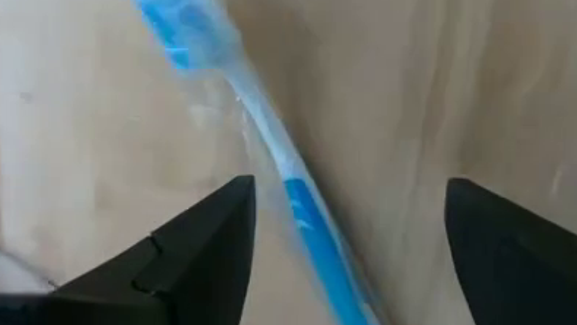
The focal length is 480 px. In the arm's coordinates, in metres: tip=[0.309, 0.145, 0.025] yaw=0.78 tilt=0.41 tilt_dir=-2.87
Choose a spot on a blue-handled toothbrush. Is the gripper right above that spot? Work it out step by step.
Blue-handled toothbrush: at (279, 155)
Spot straight below the gripper: (372, 186)
Offset right in the picture ~ -0.026 m
Offset up in the picture ~ 0.008 m
Picture right, in the arm's axes = (cos(yaw), sin(yaw)) = (cos(0.78), sin(0.78)) = (0.711, 0.703)
Picture up, in the arm's axes = (-sin(yaw), cos(yaw)) = (-0.703, 0.711)
Move = offset right * picture right + offset up * picture up = -0.026 * (0.711, 0.703) + 0.008 * (-0.703, 0.711) = (-0.024, -0.013) m
New position = tip + move = (0.309, 0.145) + (-0.024, -0.013) = (0.285, 0.132) m
Distance to move = sqrt((-0.024)**2 + (-0.013)**2) = 0.027 m
Lined up (within 0.02 m)? 0.027 >= 0.02, so no
